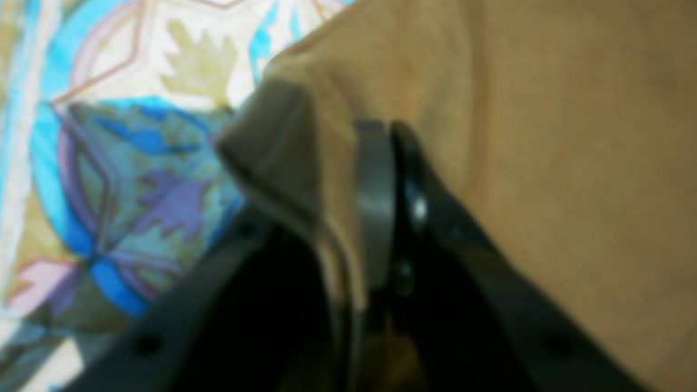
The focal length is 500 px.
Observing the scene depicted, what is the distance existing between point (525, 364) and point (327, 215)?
0.04 metres

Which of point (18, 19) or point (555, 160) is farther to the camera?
point (555, 160)

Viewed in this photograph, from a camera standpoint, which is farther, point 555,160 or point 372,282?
point 555,160

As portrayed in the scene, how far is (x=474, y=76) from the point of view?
0.12 m

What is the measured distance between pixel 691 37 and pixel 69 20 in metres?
0.15

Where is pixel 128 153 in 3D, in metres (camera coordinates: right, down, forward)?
(-0.045, -0.009, 0.103)

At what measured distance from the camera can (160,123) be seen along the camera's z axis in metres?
0.10

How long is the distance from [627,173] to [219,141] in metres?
0.11

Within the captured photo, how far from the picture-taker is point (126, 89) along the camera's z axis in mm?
101

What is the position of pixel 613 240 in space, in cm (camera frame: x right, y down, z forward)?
(7.3, 1.2, 13.4)

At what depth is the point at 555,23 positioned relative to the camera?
12.0cm

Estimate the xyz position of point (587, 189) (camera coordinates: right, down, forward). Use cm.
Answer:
(6.4, -0.2, 13.0)

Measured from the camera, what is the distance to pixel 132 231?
0.11 metres

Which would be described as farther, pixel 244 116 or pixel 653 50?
pixel 653 50

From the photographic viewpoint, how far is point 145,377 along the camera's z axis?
6.1 centimetres

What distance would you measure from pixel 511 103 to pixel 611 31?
1.39 inches

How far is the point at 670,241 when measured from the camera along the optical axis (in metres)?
0.14

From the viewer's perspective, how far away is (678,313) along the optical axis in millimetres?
143

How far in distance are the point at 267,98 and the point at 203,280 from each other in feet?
0.14

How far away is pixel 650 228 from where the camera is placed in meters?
0.14

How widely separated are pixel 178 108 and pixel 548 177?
0.09 meters
